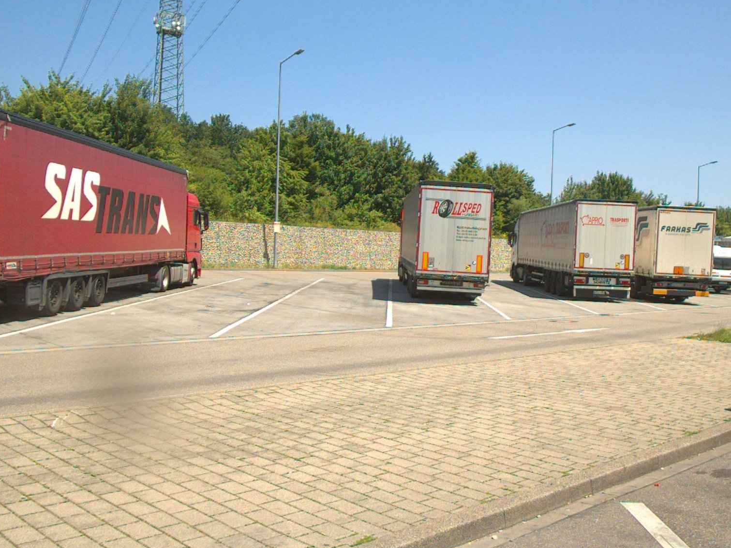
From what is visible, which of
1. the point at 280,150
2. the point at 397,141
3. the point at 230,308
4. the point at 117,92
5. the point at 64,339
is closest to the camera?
the point at 64,339

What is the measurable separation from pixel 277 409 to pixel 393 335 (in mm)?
9303

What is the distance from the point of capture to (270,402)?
756cm

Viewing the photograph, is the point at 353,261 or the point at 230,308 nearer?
the point at 230,308

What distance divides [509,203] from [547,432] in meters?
64.9

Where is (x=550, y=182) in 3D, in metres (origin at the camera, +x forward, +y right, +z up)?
(68.26, 16.36, 7.73)

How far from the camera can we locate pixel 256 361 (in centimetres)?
1195

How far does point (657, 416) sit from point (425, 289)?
22124mm

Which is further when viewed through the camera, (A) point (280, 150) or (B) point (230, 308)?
(A) point (280, 150)

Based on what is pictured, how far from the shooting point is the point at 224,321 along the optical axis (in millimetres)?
18446

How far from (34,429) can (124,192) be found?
1640cm

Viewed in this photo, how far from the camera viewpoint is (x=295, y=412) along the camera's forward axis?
718cm

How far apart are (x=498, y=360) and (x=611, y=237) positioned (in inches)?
876

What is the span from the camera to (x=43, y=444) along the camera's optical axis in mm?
5947

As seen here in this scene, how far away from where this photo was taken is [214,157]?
51.7 metres

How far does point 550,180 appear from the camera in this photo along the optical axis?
68.3 m

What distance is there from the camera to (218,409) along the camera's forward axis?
7.31m

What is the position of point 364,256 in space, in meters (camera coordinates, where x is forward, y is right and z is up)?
(54.12, -0.09, 1.19)

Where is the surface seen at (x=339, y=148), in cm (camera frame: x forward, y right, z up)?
(5809, -193, 887)

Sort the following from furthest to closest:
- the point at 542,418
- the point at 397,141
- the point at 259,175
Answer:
the point at 397,141 → the point at 259,175 → the point at 542,418

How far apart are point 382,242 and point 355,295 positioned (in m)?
26.7

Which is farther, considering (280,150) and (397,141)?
(397,141)

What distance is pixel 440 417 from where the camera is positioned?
7125 mm
